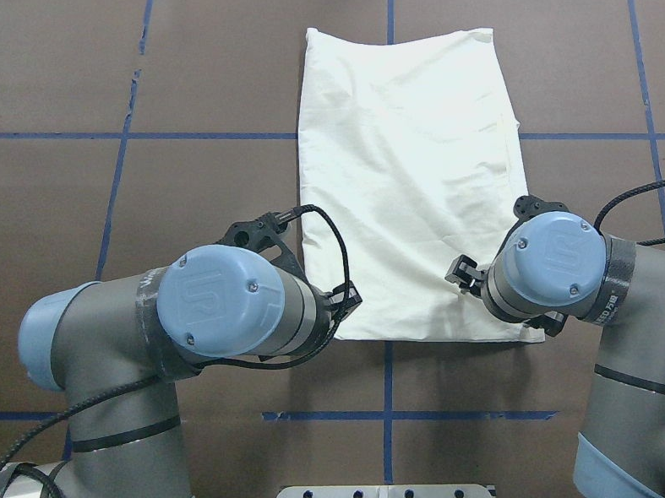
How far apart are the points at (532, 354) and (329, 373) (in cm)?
27.0
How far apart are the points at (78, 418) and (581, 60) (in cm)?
83.5
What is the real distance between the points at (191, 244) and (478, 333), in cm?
41.8
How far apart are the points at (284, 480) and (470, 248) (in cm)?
38.2
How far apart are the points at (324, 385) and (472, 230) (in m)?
0.291
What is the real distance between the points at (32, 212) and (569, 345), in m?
0.780
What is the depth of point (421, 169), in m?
0.870
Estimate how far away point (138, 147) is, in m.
0.893
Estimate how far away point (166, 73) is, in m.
0.933
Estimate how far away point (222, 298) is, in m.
0.396
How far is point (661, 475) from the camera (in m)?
0.474
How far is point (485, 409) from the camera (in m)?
0.762
